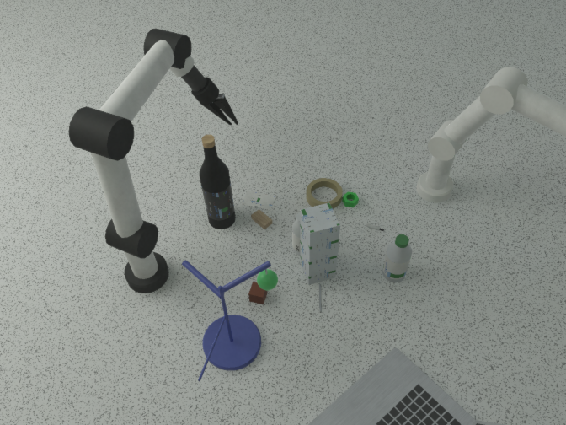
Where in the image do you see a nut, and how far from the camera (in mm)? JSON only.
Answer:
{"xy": [350, 196], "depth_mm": 1513}

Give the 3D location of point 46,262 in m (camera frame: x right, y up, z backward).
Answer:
(-0.634, -0.135, -1.402)

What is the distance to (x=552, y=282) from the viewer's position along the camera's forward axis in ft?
4.39

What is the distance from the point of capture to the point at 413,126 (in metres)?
1.70

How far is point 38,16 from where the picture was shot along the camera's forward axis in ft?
7.22

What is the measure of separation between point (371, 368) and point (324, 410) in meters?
0.14

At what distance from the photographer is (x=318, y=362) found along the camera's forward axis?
121.6 cm

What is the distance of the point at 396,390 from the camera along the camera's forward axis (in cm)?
116.2

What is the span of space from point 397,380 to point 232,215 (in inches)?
23.19

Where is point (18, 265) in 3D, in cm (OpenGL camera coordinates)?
(-71.2, -14.2, -139.9)

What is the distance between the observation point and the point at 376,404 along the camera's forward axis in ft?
3.75

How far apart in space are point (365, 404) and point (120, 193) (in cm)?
67.9

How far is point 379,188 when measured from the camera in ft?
5.06

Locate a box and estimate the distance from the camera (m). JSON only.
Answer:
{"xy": [318, 243], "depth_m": 1.218}

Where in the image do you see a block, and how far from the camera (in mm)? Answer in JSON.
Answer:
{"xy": [257, 293], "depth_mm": 1289}

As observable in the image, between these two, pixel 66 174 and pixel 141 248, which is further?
pixel 66 174

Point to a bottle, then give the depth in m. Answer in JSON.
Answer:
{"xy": [216, 187], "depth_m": 1.330}

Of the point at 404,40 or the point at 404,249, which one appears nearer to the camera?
the point at 404,249

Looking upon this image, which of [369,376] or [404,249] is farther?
[404,249]

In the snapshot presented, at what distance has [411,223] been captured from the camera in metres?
1.46

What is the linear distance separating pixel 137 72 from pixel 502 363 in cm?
102.6
